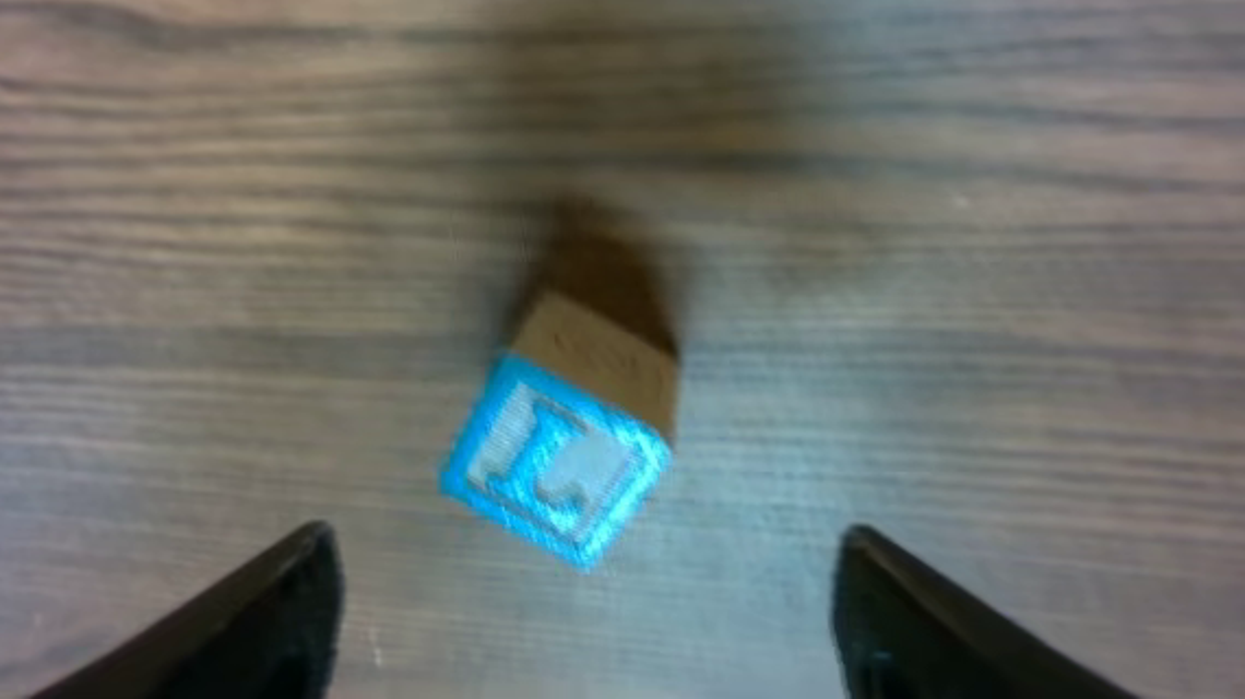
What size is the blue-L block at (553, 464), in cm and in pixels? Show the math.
Physical size ≈ 2.9 cm
Opposite edges: (469, 418), (634, 508)
Apparent size = √((634 - 469)² + (508 - 418)²) = 188 px
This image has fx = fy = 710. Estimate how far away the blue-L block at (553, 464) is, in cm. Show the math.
Depth = focal length · physical size / apparent size = 710 · 2.9 / 188 = 11.0 cm
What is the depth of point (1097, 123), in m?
0.110
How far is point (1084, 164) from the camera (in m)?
0.112
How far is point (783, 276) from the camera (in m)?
0.126
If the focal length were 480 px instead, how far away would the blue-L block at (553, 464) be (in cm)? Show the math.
Depth = focal length · physical size / apparent size = 480 · 2.9 / 188 = 7.4 cm
